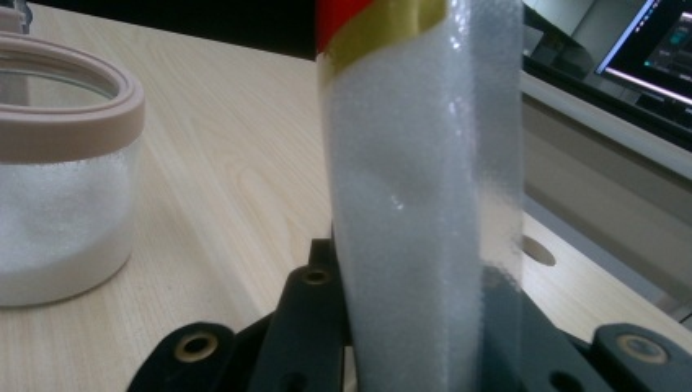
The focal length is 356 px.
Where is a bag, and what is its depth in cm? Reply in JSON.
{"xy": [425, 203], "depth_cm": 5.6}
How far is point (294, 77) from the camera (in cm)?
58.3
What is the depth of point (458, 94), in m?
0.054
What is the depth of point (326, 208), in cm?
30.6
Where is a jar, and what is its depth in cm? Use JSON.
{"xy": [56, 179], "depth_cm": 12.6}
